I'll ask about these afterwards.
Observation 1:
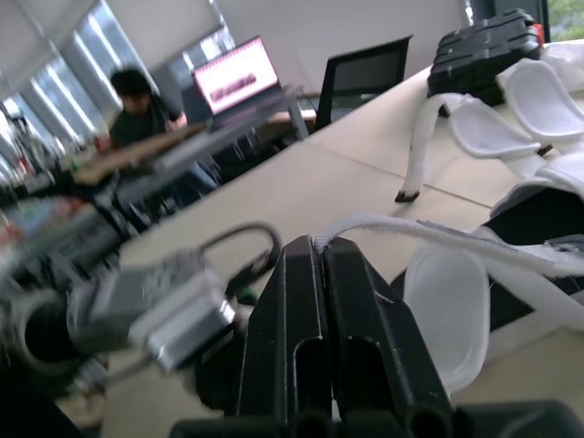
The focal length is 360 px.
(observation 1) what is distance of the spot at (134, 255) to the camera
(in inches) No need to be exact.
27 in
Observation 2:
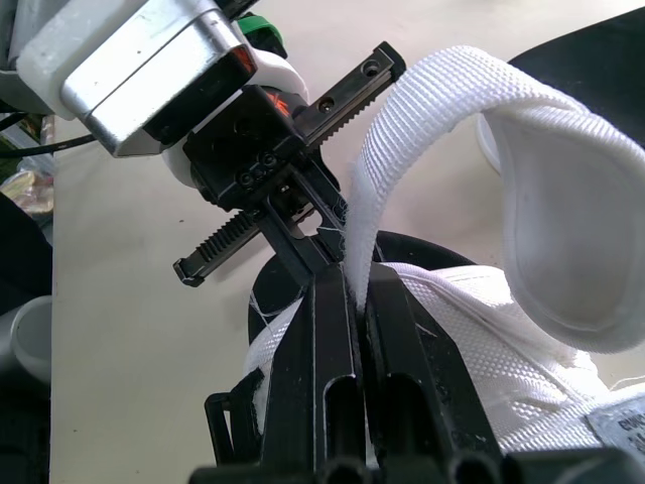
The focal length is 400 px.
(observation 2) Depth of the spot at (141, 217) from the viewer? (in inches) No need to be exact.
10 in
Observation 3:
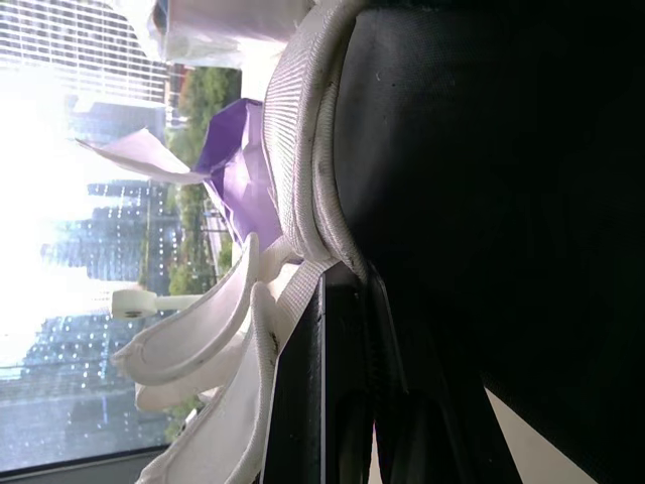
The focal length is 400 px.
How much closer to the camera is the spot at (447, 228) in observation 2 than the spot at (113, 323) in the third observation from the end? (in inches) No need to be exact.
2 in
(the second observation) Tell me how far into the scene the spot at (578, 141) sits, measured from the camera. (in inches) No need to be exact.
3 in
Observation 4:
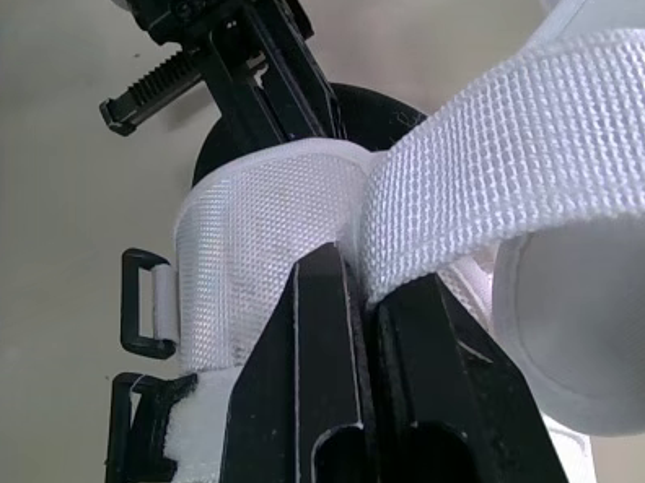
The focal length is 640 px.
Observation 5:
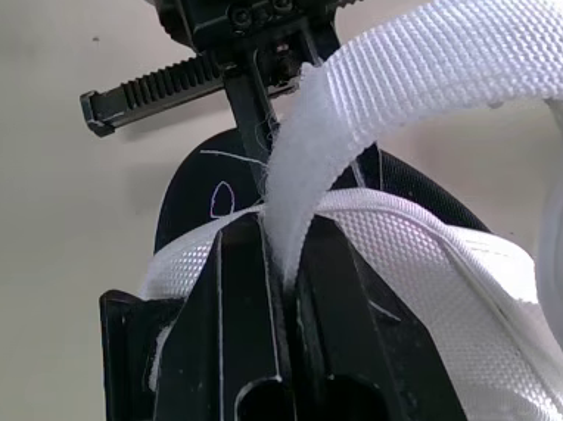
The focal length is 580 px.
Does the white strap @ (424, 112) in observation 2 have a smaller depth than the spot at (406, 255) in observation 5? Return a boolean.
True
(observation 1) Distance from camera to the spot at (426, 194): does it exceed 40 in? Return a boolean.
False
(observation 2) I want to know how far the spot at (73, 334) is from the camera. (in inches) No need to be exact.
8 in
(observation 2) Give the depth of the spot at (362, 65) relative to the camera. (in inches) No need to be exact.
6 in
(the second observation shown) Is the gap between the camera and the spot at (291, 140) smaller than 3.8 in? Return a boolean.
False
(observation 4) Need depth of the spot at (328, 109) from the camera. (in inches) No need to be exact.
7 in
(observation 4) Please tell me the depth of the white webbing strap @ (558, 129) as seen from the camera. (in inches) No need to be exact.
3 in
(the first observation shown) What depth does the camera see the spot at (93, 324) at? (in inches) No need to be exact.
10 in
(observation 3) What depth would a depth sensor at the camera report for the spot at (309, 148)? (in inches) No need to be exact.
3 in
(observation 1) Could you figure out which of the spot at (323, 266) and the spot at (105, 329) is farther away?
The spot at (105, 329)
